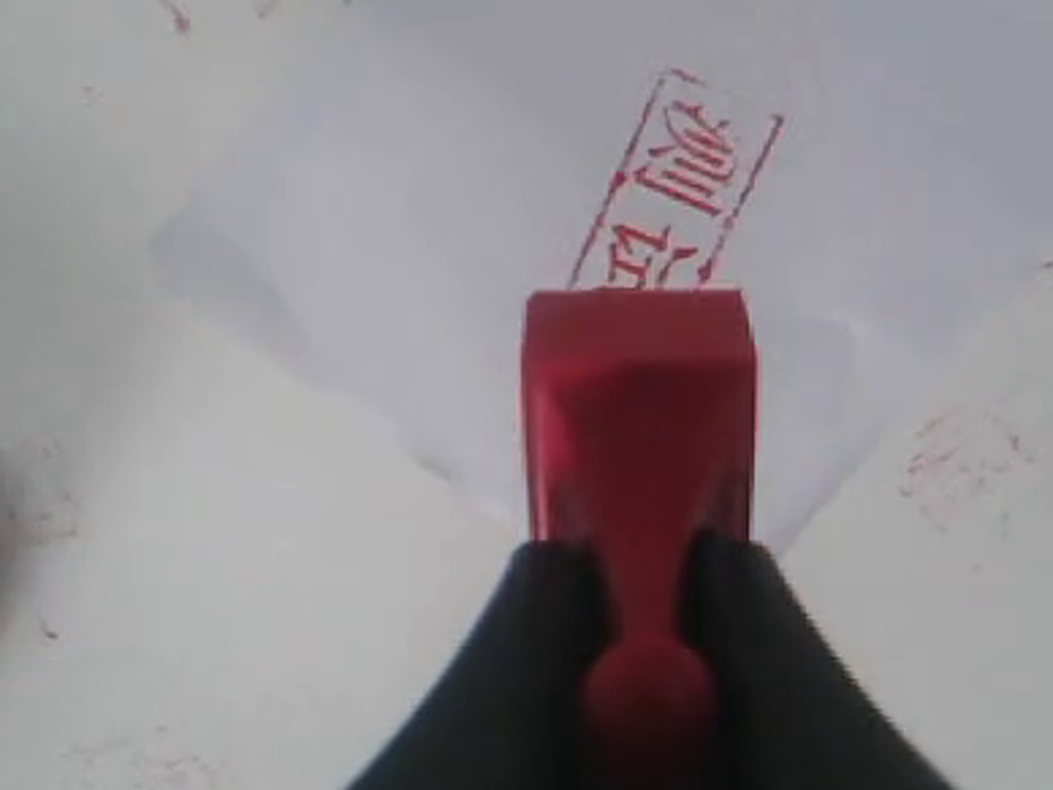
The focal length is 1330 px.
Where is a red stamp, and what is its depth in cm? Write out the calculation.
Location: (698, 147)
Edge pixels: (617, 174), (730, 226)
Apparent span = √((730 − 617)² + (226 − 174)²) = 124 px
Real span ≈ 1.9 cm
Distance from the camera = focal length × real span / apparent span = 1330 × 1.9 / 124 = 20.4 cm
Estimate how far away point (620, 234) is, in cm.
19.8
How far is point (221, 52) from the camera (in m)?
0.182
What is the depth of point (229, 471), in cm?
19.7
